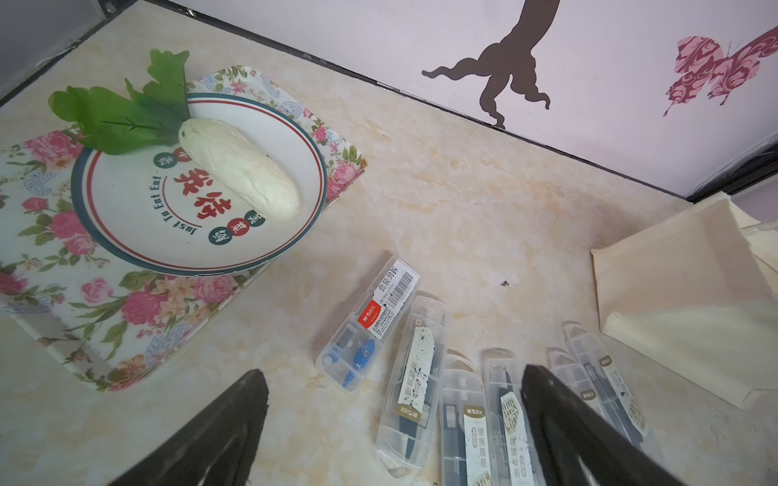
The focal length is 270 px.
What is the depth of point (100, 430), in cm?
17.5
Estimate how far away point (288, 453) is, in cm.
19.9
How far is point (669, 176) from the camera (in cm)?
63.5
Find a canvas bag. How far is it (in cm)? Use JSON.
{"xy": [682, 295], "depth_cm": 29.9}
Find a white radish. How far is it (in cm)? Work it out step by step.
Location: (240, 168)
Edge pixels: (225, 186), (258, 148)
Apparent span = √((258 − 225)² + (186 − 148)²) = 50 px
Real span ≈ 4.2 cm
Distance = focal length × real span / apparent span = 270 × 4.2 / 50 = 22.7 cm
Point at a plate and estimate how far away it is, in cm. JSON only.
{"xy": [139, 219], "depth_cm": 22.7}
